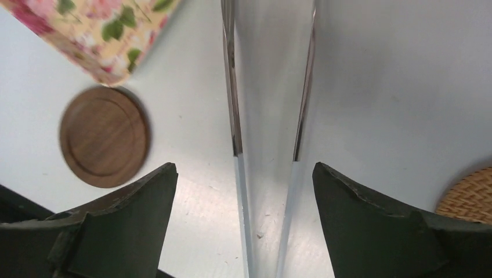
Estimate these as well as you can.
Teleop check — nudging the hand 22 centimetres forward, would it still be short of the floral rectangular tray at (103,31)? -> No.
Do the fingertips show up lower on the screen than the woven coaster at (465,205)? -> No.
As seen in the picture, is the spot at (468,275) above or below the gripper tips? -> Below.
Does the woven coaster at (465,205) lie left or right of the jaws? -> Right.
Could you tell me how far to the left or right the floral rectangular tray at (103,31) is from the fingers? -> Left: 123 millimetres.
